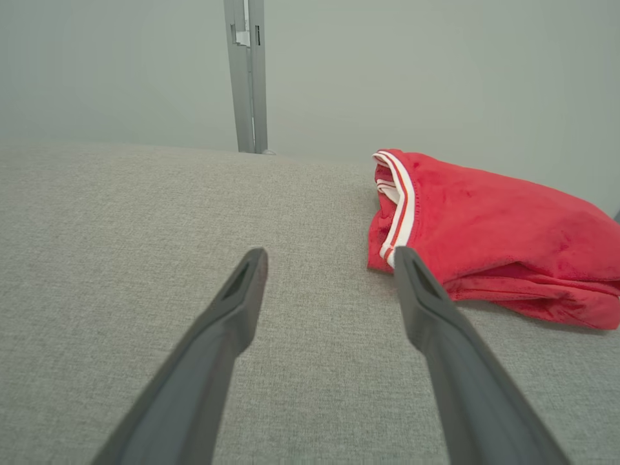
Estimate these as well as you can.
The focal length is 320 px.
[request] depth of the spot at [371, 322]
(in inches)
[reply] 9.0in
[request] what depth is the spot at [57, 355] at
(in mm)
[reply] 199mm
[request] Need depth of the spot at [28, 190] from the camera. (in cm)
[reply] 33.2cm
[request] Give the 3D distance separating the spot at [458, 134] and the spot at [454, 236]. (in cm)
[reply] 54.8cm
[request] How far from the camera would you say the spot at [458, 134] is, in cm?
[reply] 69.4cm
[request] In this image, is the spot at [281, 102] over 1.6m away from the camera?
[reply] No
